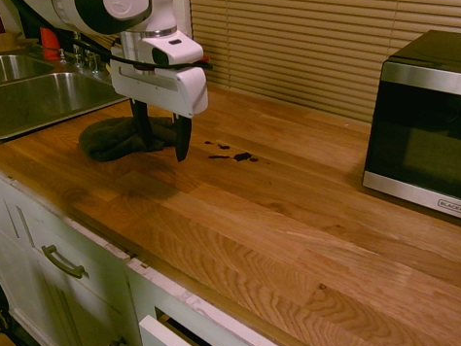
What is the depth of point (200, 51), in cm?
57.6
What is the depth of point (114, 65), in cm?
65.4
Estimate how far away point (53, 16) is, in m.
0.494
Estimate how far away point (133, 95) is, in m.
0.656
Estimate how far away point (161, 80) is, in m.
0.597
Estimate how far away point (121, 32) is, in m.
0.566
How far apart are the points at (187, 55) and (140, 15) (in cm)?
8.2
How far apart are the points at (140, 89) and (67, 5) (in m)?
0.190
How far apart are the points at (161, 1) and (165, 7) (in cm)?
1.2
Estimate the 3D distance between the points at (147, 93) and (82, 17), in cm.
17.7
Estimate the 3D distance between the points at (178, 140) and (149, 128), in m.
0.094
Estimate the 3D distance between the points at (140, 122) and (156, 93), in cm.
9.5
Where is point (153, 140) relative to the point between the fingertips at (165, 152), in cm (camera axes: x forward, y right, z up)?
2.1, -2.8, 2.3
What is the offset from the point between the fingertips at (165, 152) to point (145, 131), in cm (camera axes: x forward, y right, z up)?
0.0, -3.7, 3.7
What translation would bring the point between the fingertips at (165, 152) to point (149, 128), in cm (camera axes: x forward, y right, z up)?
0.5, -3.1, 4.3
